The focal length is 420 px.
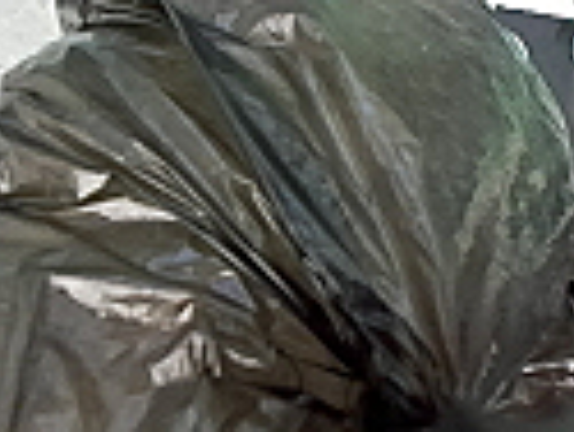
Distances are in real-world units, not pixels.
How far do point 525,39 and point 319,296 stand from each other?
55.1cm

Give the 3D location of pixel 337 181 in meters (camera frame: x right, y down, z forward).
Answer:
(0.016, -0.011, 0.128)

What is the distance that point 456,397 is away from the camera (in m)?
0.114

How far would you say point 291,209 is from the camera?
12.6 centimetres

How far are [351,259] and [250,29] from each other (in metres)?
0.083

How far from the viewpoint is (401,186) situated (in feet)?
0.415

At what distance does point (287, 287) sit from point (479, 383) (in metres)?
0.065

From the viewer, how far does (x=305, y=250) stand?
4.91 inches

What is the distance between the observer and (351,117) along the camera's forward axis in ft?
0.431

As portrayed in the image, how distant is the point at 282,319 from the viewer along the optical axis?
128 millimetres

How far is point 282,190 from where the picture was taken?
0.415ft

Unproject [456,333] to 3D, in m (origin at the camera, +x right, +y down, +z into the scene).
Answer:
(0.050, 0.035, 0.119)

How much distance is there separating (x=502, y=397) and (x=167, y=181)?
126mm

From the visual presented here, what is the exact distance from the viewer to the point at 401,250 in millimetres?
123

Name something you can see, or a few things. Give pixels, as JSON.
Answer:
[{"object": "dark trash bag", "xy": [264, 172]}]
